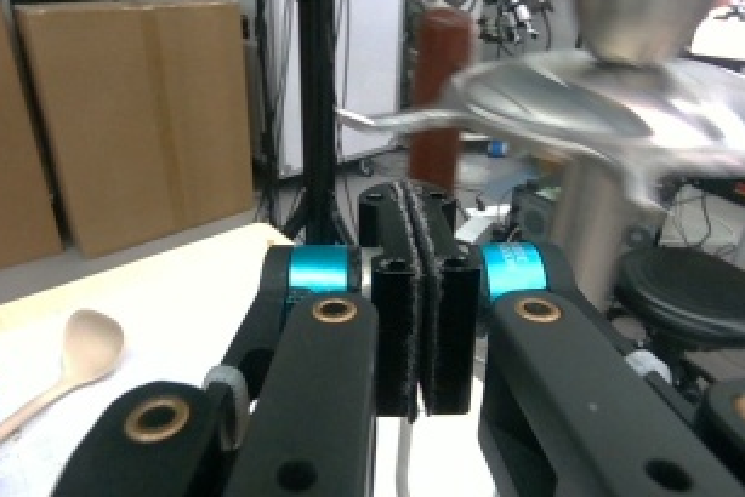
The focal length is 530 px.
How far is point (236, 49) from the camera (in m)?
2.112
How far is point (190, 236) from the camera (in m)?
2.206
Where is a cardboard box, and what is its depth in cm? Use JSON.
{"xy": [134, 61], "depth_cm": 187.6}
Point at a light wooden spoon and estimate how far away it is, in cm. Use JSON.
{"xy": [91, 347], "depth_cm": 58.1}
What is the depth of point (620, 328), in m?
1.646
